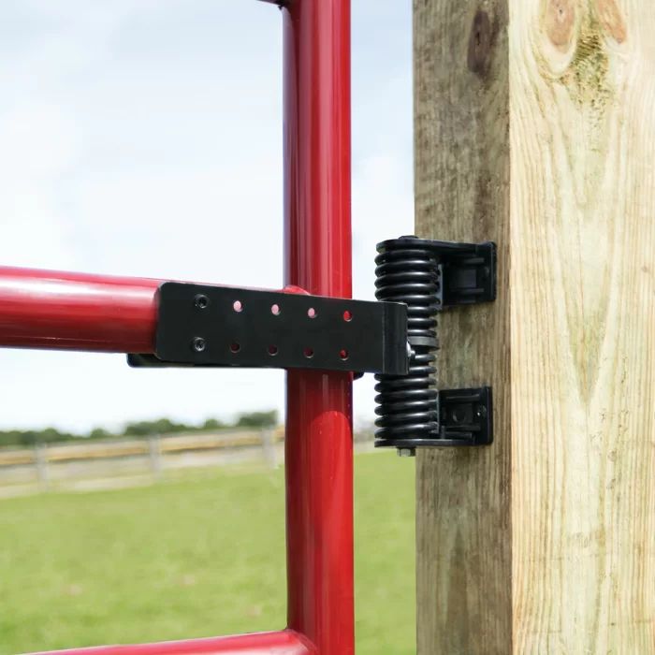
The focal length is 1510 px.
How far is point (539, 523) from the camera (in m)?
1.14
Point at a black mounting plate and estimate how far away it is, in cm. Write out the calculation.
Location: (277, 329)
Opposite edges: (159, 324), (406, 338)
Size in the image = sqrt((406 - 159)^2 + (338 - 324)^2) = 247 px
True size: about 17.1 cm
Depth = focal length * true size / size in the image = 1510 * 17.1 / 247 = 104.5 cm
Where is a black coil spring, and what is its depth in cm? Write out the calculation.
Location: (422, 308)
Opposite edges: (407, 446), (411, 237)
Size in the image = sqrt((411 - 407)^2 + (446 - 237)^2) = 209 px
True size: about 16.0 cm
Depth = focal length * true size / size in the image = 1510 * 16.0 / 209 = 115.6 cm
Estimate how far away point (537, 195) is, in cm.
116.9
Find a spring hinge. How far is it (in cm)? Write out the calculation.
Location: (424, 300)
Opposite edges: (428, 444), (433, 240)
Size in the image = sqrt((433 - 428)^2 + (444 - 240)^2) = 204 px
True size: about 15.6 cm
Depth = focal length * true size / size in the image = 1510 * 15.6 / 204 = 115.5 cm
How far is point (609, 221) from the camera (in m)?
1.21
